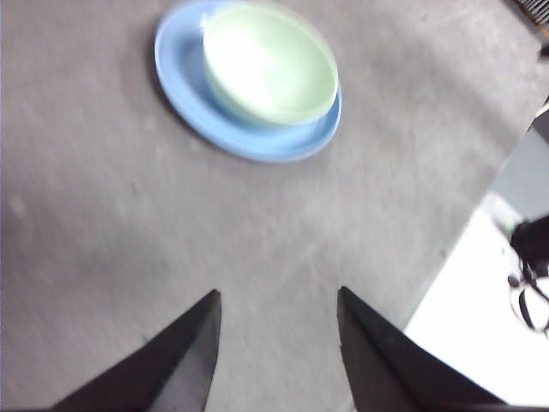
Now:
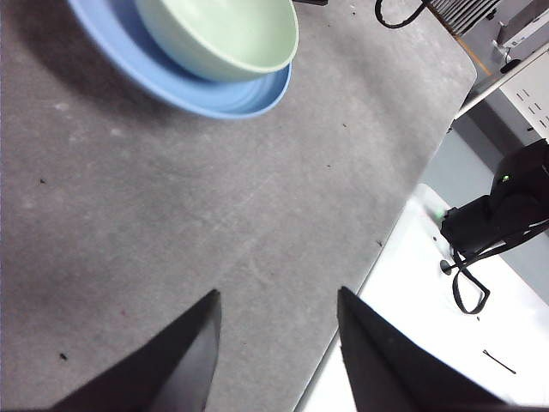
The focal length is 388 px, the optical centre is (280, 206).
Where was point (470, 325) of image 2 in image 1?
[538, 344]
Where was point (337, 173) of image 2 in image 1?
[400, 182]
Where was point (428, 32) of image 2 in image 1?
[504, 33]
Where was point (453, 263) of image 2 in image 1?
[522, 277]
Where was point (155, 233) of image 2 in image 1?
[226, 237]
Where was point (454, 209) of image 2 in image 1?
[526, 223]
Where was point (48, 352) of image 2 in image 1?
[134, 336]
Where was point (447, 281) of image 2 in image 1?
[514, 295]
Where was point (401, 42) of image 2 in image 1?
[473, 46]
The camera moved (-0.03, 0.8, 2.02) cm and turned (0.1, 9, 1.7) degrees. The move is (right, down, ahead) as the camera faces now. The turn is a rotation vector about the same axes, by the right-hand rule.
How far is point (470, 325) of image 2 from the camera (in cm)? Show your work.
Same point in image 1: (538, 344)
Lens distortion: small
With the camera's turn undone = (538, 344) rotated by (-0.1, -9, -1.7) degrees = (461, 327)
Disparity in x = 461 - 470 = -9 px, too small to triangulate
Estimated depth: about 46.7 cm
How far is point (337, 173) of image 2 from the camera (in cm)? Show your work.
Same point in image 1: (400, 182)
Lens distortion: small
With the camera's turn undone = (400, 182) rotated by (-0.1, -9, -1.7) degrees = (335, 181)
Disparity in y = 181 - 173 = 8 px, too small to triangulate
Estimated depth: about 45.7 cm
